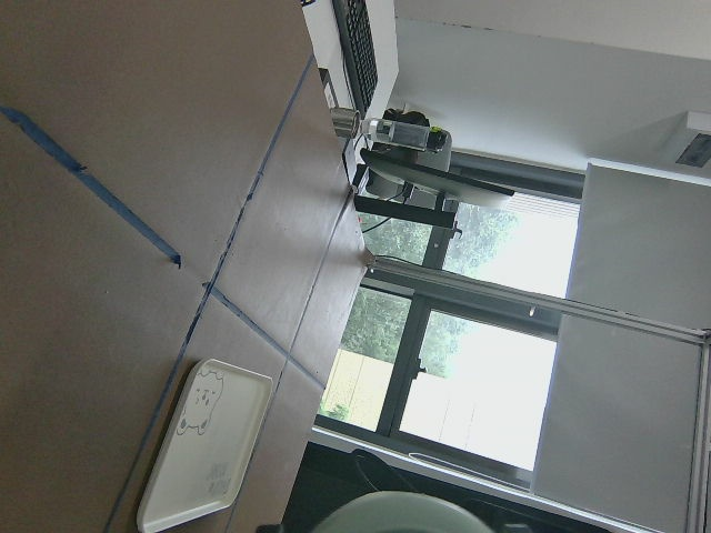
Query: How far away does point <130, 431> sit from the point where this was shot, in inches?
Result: 21.9 inches
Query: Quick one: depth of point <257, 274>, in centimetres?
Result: 78.3 centimetres
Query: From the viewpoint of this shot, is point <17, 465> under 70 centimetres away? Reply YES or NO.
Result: YES
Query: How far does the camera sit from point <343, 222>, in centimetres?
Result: 117.9 centimetres
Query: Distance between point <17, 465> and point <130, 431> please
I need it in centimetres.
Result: 14.6 centimetres
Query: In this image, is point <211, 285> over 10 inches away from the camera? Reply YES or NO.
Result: YES
